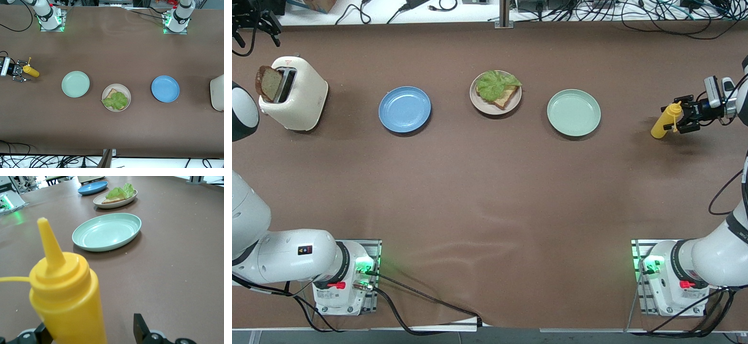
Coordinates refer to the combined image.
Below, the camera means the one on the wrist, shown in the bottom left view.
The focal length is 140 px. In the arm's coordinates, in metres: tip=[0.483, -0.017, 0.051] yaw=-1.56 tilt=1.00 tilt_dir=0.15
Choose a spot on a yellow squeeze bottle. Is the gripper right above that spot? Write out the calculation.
Yellow squeeze bottle: at (68, 298)
Going straight down, the gripper lands at: (107, 337)
Gap right in the picture ≈ 0.007 m, ignoring height (the point only appears left of the landing spot because of the viewpoint)
Gap up in the picture ≈ -0.036 m, ignoring height (the point only appears above the landing spot because of the viewpoint)
Picture right, in the arm's axes = (cos(yaw), sin(yaw)) = (cos(-1.56), sin(-1.56)) = (0.011, -1.000)
Picture up, in the arm's axes = (-sin(yaw), cos(yaw)) = (1.000, 0.011)
Move = gap right × picture right + gap up × picture up = 0.007 × (0.011, -1.000) + (-0.036) × (1.000, 0.011) = (-0.036, -0.007) m
Goal = tip + move = (0.483, -0.017) + (-0.036, -0.007) = (0.447, -0.024) m
Distance to move = √((-0.036)² + (-0.007)²) = 0.037 m
Lined up (within 0.02 m)? 0.037 ≥ 0.02, so no
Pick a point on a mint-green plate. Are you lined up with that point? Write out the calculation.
Mint-green plate: at (107, 232)
Going straight down, the gripper lands at: (107, 337)
Gap right in the picture ≈ 0.006 m
Gap up in the picture ≈ 0.299 m
Picture right, in the arm's axes = (cos(yaw), sin(yaw)) = (cos(-1.56), sin(-1.56)) = (0.011, -1.000)
Picture up, in the arm's axes = (-sin(yaw), cos(yaw)) = (1.000, 0.011)
Move = gap right × picture right + gap up × picture up = 0.006 × (0.011, -1.000) + 0.299 × (1.000, 0.011) = (0.299, -0.003) m
Goal = tip + move = (0.483, -0.017) + (0.299, -0.003) = (0.782, -0.020) m
Distance to move = √(0.299² + (-0.003)²) = 0.299 m
Lined up (within 0.02 m)? 0.299 ≥ 0.02, so no
